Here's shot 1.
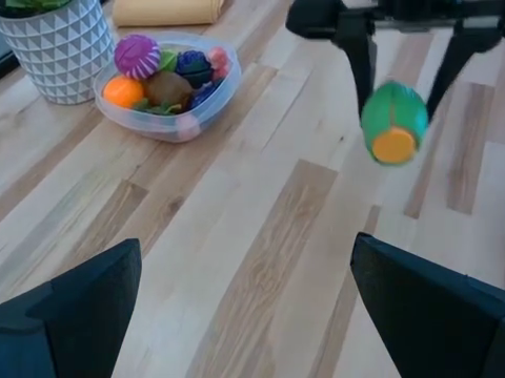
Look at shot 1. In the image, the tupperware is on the left.
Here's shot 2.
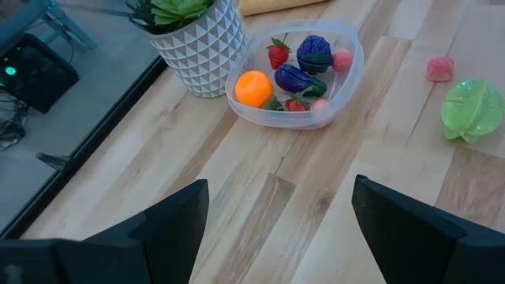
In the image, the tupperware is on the right.
